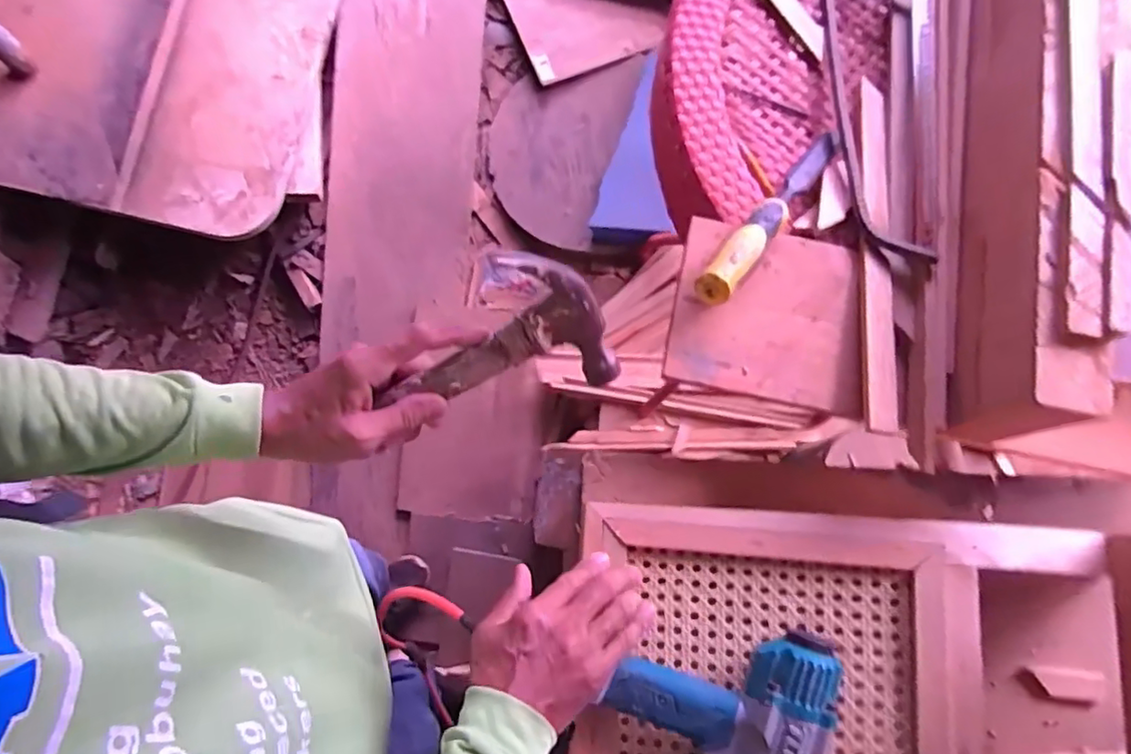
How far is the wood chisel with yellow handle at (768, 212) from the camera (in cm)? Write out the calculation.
Endpoints: (835, 136), (700, 302)
Actual span: about 18.5 cm
Span in the image = sqrt((835 - 700)^2 + (302 - 136)^2) = 214 px
Focal length: about 610 px
Distance from the camera = focal length * actual span / span in the image = 610 * 18.5 / 214 = 52.7 cm
